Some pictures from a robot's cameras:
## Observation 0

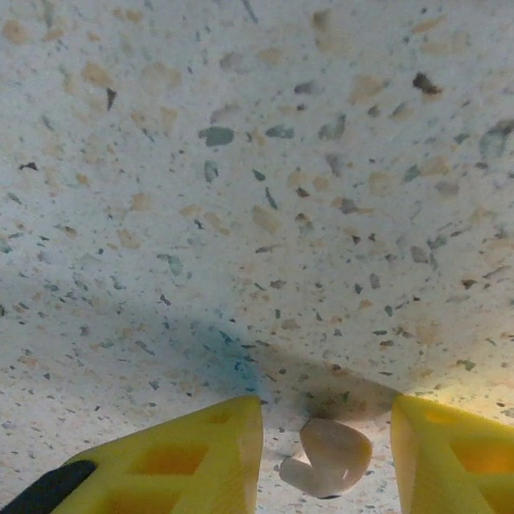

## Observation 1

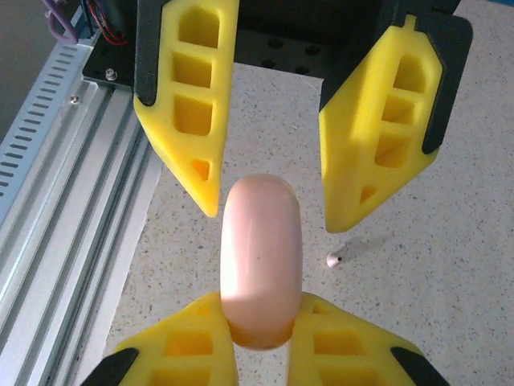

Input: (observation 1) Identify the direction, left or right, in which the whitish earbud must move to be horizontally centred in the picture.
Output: left
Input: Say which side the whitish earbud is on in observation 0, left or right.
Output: right
